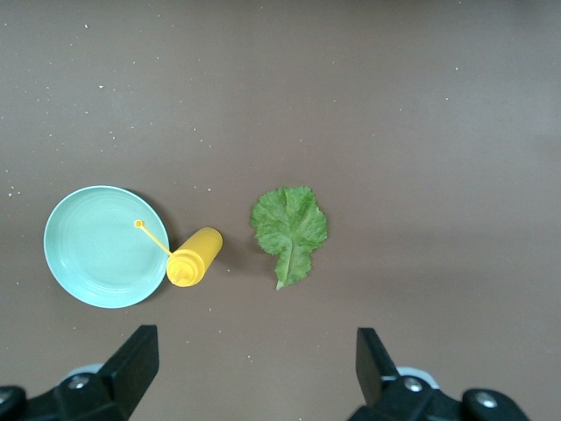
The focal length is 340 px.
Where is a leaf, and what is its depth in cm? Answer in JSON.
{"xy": [289, 223], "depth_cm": 53.7}
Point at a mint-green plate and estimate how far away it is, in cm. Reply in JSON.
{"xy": [102, 259], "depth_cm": 55.2}
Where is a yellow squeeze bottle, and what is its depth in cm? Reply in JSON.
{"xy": [189, 262], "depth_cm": 40.4}
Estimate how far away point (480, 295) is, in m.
0.566
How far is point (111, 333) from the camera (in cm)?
58.0
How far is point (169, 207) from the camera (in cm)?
54.6
